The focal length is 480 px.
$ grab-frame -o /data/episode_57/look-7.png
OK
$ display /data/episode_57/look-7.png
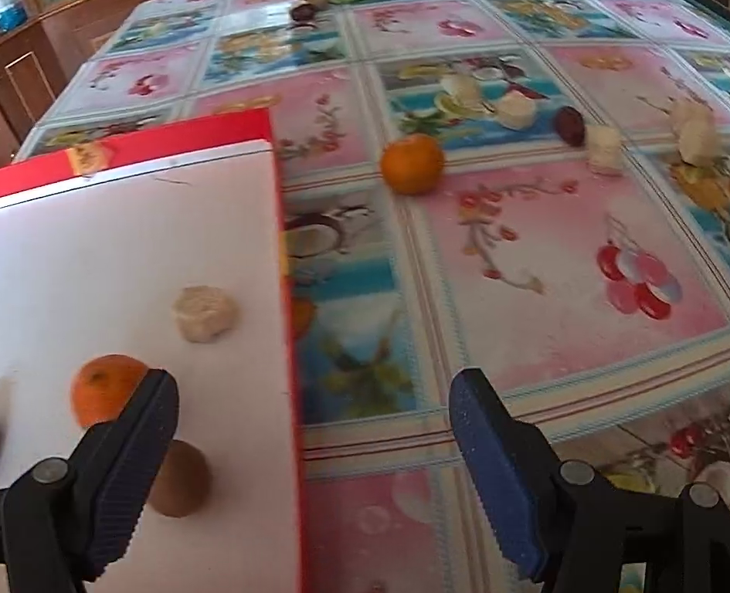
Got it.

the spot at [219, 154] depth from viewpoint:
26 centimeters.
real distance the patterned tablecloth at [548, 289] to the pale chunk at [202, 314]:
14 centimeters.
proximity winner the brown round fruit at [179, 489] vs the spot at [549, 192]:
The brown round fruit at [179, 489].
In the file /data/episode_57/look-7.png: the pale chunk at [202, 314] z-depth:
17 centimeters.
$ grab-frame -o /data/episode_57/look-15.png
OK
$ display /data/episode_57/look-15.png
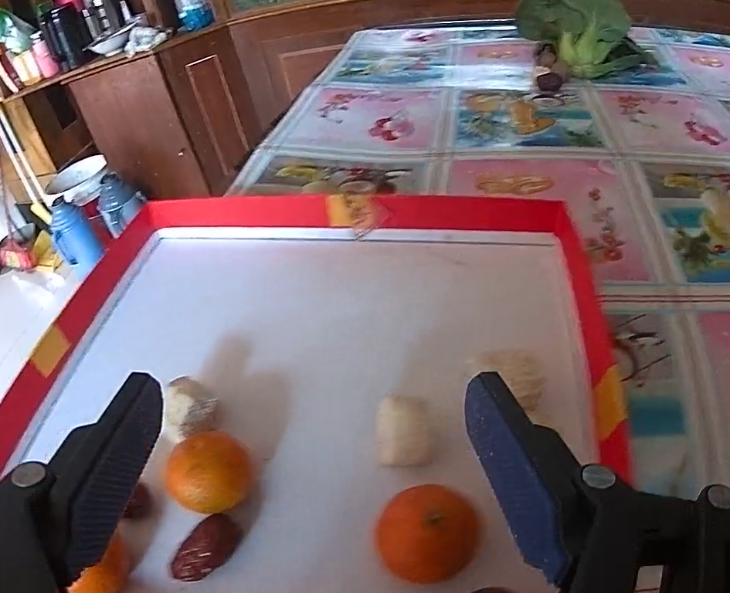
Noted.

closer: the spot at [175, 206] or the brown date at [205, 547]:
The brown date at [205, 547].
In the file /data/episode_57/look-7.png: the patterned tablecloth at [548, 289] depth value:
19 centimeters.
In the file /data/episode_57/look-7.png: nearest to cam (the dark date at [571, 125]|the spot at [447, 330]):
The spot at [447, 330].
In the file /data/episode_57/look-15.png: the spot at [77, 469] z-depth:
7 centimeters.
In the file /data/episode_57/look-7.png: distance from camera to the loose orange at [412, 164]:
21 centimeters.
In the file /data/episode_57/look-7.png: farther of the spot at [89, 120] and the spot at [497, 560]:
The spot at [89, 120].
